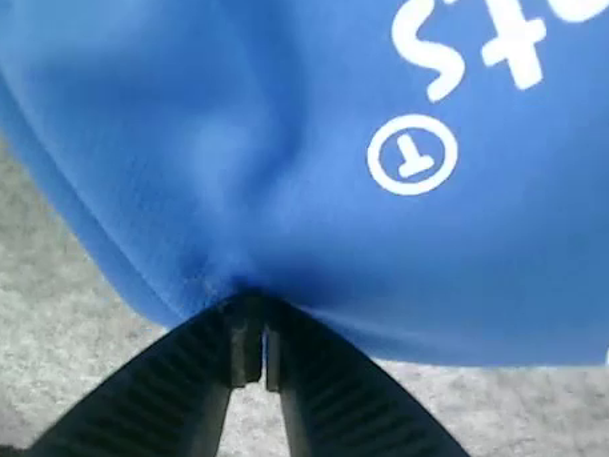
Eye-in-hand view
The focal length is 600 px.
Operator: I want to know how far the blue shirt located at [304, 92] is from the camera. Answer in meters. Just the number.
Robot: 0.107
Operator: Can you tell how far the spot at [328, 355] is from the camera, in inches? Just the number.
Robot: 4.5
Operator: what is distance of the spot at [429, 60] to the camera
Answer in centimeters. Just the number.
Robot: 10.6
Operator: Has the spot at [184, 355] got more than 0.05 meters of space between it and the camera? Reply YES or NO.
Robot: YES
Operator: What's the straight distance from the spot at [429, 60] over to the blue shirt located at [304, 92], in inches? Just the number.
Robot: 0.9
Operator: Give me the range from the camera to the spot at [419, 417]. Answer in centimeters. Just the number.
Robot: 9.5
